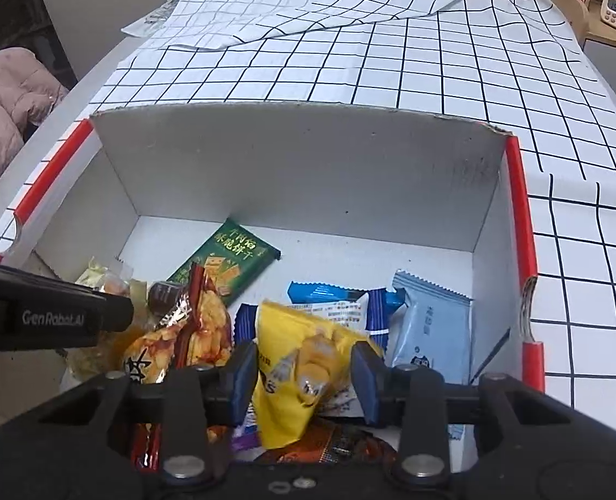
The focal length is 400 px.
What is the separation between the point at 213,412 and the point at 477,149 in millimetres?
190

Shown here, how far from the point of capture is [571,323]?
23.3cm

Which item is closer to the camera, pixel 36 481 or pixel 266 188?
pixel 36 481

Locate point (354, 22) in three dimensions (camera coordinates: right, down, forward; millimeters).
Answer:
(68, -334, 524)

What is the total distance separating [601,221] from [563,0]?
49.0 cm

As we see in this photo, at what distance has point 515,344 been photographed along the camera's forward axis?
0.143m

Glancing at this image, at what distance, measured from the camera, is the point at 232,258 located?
10.86 inches

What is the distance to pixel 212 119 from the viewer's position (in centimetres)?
23.5

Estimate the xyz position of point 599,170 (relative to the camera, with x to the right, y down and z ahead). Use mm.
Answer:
(285, -78, 314)

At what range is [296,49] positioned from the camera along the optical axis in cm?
48.5

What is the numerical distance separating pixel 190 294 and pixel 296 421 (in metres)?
0.089

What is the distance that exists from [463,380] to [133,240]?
0.268 meters

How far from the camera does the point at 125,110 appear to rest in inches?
9.47

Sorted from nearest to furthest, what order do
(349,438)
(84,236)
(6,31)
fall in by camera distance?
(349,438), (84,236), (6,31)

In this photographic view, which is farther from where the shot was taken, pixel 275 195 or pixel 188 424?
pixel 275 195

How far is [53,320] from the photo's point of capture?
0.103 metres

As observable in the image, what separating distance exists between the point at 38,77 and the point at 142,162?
0.848 metres

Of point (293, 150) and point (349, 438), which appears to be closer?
point (349, 438)

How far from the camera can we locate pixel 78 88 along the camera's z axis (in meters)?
0.515

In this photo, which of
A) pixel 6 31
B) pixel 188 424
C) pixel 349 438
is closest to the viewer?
pixel 188 424

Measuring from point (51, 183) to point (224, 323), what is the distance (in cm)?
14.7

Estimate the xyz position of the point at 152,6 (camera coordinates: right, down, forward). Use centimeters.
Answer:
(-39.9, -63.2, 85.2)

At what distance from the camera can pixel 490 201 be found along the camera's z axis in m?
0.231
